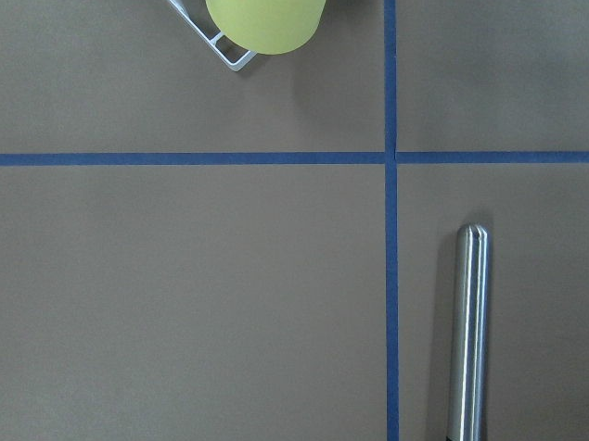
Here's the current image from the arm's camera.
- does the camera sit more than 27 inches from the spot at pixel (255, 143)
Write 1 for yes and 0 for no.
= 0
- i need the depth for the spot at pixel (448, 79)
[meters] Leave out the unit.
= 0.359
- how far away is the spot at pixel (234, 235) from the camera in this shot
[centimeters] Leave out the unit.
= 35.7
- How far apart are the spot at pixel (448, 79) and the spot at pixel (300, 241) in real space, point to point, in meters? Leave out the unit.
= 0.182
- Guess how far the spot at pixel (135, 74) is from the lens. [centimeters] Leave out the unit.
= 35.7
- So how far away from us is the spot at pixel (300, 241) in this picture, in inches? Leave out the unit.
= 14.1
